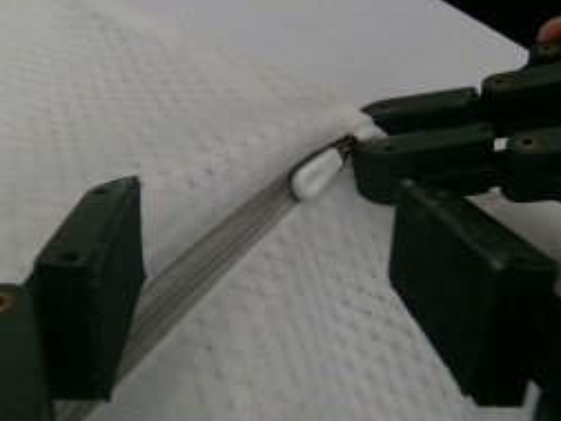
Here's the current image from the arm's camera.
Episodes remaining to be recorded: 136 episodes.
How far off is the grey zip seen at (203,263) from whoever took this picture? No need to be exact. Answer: roughly 15cm
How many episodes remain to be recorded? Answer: 136 episodes
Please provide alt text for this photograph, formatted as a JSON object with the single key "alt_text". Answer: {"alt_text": "Dark gripper fingers around a white textured fabric item with a grey zip and a white pull tab."}
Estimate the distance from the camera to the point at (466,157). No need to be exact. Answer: roughly 17cm
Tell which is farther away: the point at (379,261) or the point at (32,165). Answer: the point at (379,261)
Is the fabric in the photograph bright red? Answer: No, the fabric is white.
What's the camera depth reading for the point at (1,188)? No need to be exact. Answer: roughly 16cm
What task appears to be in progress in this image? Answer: A robotic gripper appears to be operating the zip on a piece of white fabric.
